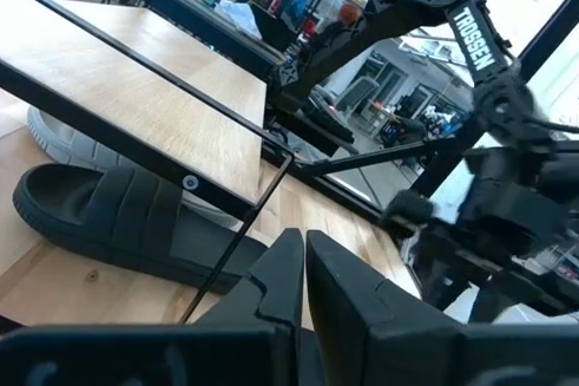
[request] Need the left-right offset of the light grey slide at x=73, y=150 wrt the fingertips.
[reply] Left: 7 inches.
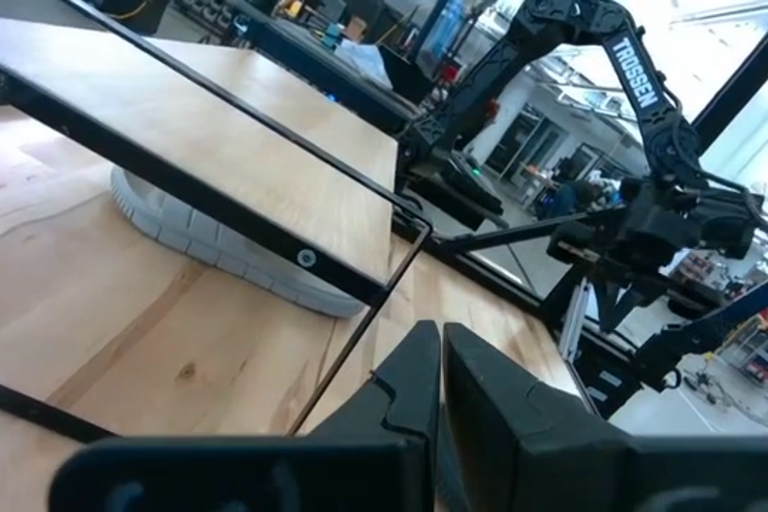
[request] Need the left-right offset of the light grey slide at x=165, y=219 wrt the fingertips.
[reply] Left: 7 inches.
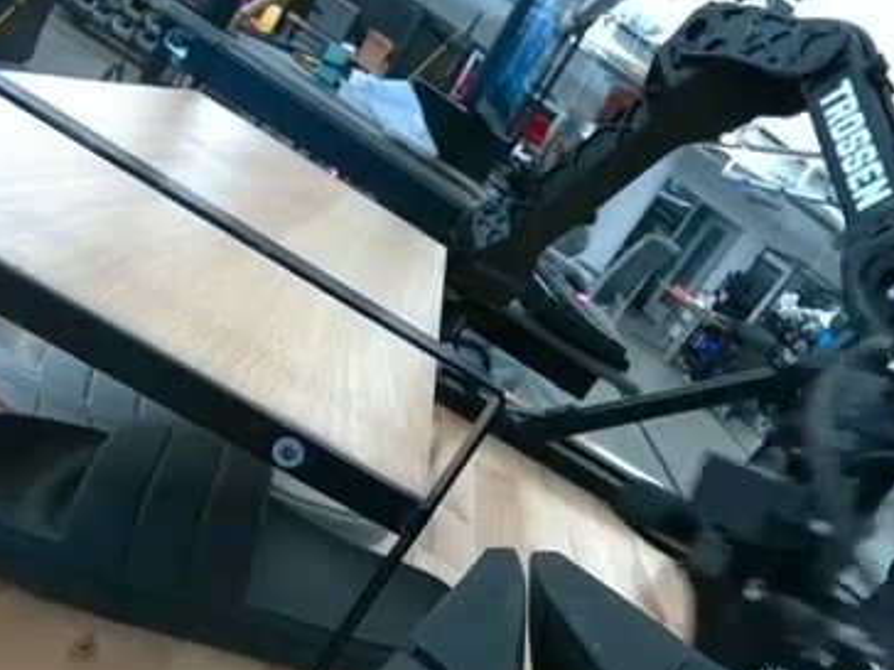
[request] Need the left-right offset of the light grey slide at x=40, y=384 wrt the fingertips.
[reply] Left: 7 inches.
